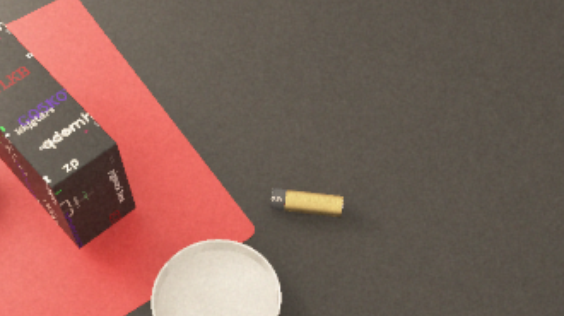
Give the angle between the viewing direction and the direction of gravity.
32°
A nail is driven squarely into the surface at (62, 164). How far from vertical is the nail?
0°
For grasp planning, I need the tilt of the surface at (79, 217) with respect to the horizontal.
90°
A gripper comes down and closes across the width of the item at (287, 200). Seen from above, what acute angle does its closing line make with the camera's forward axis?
8°
